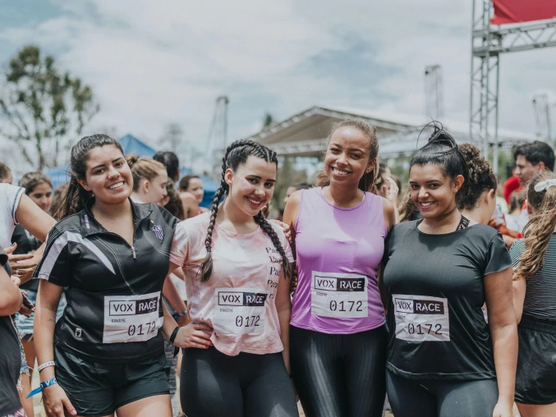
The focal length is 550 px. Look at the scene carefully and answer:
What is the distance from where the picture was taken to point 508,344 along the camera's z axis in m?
2.35

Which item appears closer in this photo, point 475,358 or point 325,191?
point 475,358

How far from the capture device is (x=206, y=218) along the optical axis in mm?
2622

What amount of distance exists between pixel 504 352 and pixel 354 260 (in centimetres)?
76

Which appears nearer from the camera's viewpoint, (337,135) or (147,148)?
(337,135)

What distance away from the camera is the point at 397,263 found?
2474mm

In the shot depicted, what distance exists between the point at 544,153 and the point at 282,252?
302 cm

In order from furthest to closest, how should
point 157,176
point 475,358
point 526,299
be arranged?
point 157,176, point 526,299, point 475,358

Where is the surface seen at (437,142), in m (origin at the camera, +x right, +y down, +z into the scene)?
(0.75, -0.31, 2.59)

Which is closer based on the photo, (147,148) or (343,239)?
(343,239)

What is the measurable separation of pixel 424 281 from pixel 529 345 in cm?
91

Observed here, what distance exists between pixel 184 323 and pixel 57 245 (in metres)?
1.16

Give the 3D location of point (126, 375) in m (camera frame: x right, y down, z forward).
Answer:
(-0.65, 0.72, 2.39)

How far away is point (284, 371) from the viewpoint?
2.57m

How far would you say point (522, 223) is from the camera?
3918 mm

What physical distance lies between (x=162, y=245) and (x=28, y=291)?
7.35 ft

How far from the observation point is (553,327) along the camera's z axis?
2808 mm

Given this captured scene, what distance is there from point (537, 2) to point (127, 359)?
30.5 ft

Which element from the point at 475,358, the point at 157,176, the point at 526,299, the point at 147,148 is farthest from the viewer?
the point at 147,148

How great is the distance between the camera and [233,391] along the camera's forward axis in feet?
8.04

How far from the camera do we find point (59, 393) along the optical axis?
7.57 feet

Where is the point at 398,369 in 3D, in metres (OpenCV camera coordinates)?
(0.54, 0.72, 2.46)

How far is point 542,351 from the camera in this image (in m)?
2.80
